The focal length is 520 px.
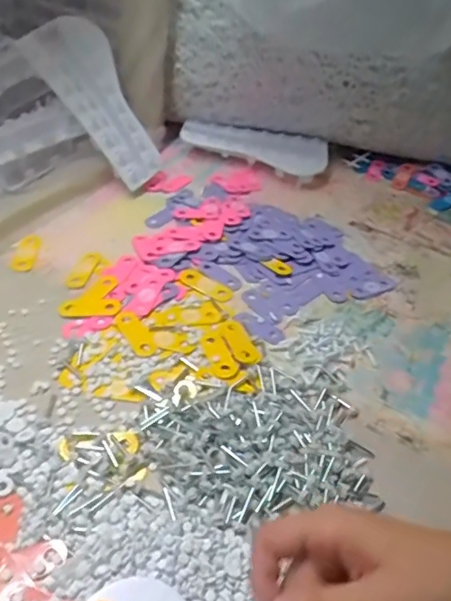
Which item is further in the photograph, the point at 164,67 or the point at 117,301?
the point at 164,67

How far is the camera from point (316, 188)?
0.795 meters

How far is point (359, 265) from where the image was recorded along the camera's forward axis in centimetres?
64.3

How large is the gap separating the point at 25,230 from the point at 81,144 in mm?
164

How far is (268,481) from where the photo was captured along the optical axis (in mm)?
415

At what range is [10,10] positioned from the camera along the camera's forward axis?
795 millimetres

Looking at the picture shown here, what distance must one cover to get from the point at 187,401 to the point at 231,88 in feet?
1.635

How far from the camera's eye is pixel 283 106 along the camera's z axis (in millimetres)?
757

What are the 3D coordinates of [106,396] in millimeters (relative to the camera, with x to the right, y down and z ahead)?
(-109, 88, 473)

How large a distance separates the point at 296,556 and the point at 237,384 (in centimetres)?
19.8

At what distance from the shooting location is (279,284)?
60.8cm

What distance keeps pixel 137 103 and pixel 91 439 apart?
54.6 centimetres

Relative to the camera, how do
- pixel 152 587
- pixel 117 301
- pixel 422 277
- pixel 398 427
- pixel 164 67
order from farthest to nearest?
1. pixel 164 67
2. pixel 422 277
3. pixel 117 301
4. pixel 398 427
5. pixel 152 587

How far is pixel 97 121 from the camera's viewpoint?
27.59 inches

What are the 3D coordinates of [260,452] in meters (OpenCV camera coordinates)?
(0.029, 0.125, 0.427)

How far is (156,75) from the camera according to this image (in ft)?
2.464

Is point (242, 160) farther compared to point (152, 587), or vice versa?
point (242, 160)

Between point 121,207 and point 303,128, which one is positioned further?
point 303,128

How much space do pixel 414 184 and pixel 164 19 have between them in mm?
449

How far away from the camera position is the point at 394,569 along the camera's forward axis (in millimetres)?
276

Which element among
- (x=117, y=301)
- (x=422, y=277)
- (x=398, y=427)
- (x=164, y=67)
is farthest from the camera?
(x=164, y=67)

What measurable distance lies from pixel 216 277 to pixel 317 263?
12.9 cm

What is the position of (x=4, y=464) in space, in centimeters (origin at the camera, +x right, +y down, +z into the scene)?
(-17.6, 13.0, 41.3)
